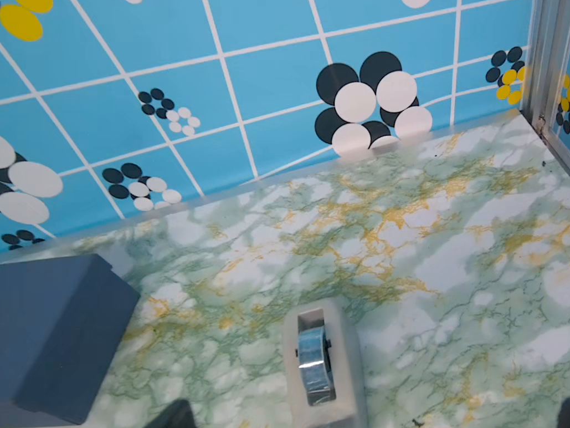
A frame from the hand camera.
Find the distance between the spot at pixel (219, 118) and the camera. I'd say 20.0in.
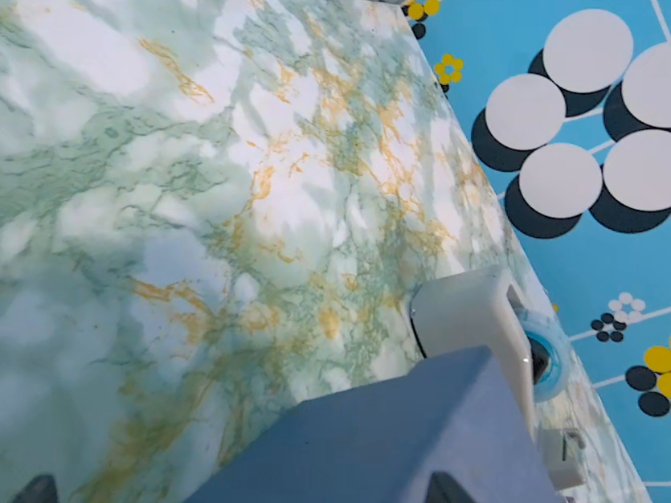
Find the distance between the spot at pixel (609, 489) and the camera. I'd say 20.9in.
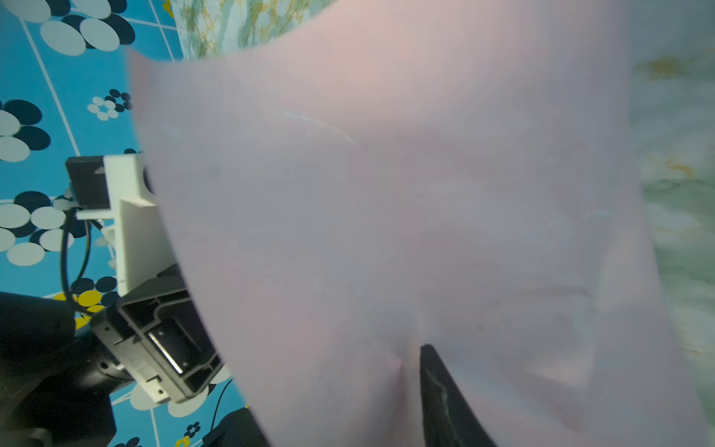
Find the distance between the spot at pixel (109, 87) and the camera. I'd say 17.8in.
